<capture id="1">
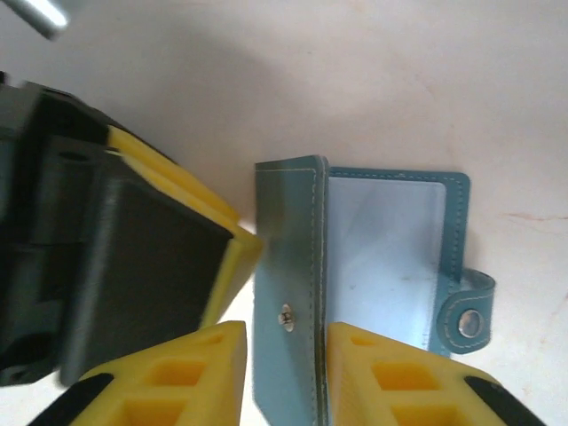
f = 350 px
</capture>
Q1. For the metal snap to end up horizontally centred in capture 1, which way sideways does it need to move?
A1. left

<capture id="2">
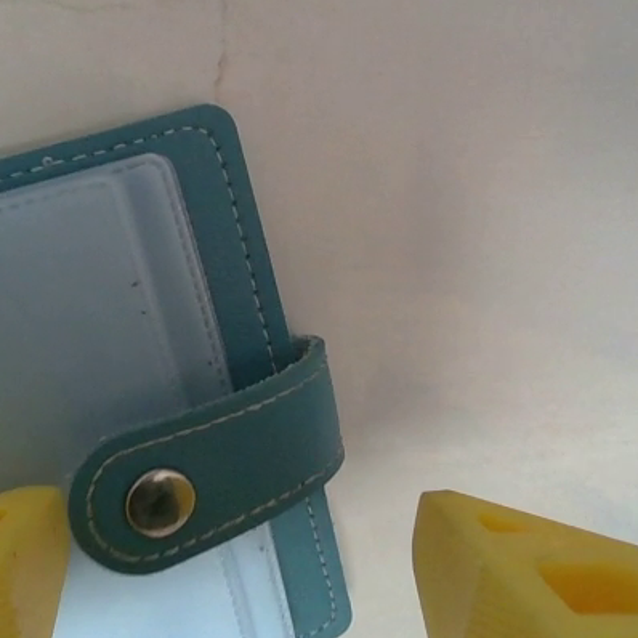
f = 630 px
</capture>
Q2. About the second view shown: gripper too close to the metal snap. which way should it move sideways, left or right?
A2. right

